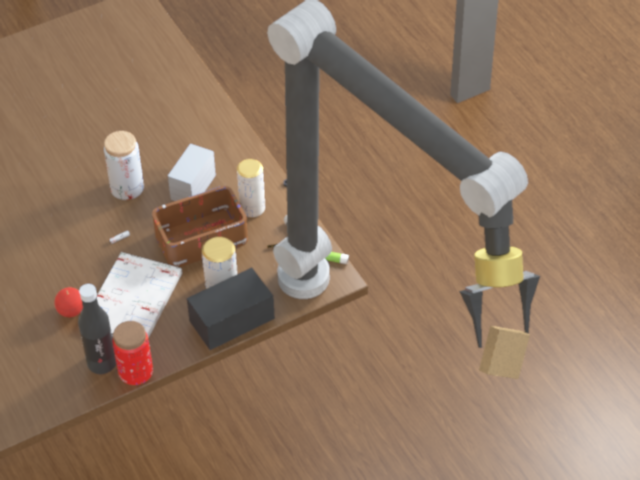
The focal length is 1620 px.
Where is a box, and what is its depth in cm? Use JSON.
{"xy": [231, 308], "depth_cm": 321.5}
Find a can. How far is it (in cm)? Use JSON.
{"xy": [251, 187], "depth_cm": 339.2}
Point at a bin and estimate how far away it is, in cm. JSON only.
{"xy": [198, 224], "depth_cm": 345.6}
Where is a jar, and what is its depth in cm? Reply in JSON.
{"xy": [132, 352], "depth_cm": 310.7}
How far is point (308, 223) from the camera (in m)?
3.175
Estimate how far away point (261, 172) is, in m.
3.382
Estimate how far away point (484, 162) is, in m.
2.807
